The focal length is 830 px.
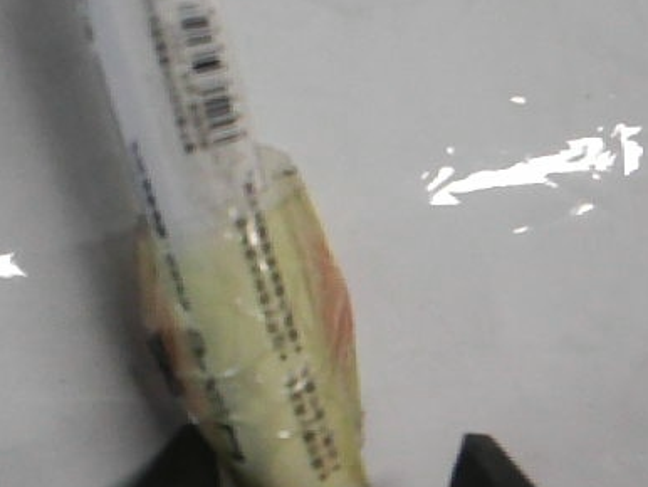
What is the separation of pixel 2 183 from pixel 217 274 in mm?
32

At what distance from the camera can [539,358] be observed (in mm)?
147

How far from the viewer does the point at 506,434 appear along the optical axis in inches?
5.71

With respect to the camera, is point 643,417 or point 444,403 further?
point 643,417

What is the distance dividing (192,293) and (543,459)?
3.32 inches

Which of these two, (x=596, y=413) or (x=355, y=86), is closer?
(x=355, y=86)

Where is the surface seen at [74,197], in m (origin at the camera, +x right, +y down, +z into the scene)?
(-0.032, -0.006, 0.108)

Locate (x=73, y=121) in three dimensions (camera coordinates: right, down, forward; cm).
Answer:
(-3.2, -1.6, 10.7)

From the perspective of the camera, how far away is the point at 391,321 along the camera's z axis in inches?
5.22

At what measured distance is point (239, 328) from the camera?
0.096 meters

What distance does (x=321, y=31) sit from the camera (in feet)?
0.400

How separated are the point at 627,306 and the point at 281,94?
7.9cm

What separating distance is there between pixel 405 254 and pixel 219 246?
1.81 inches

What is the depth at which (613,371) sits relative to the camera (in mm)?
155

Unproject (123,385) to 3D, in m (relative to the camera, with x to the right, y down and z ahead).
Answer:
(-0.028, 0.019, 0.114)

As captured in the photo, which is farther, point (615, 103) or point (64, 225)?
point (615, 103)

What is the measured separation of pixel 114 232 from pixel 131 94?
26 mm

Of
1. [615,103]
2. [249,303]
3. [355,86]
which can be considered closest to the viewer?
[249,303]

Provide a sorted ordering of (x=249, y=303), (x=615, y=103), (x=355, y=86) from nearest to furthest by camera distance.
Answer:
1. (x=249, y=303)
2. (x=355, y=86)
3. (x=615, y=103)

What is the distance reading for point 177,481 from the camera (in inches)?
3.73

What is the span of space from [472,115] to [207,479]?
0.072 meters

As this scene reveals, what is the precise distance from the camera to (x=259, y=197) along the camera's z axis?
3.77 inches

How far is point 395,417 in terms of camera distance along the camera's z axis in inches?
5.30
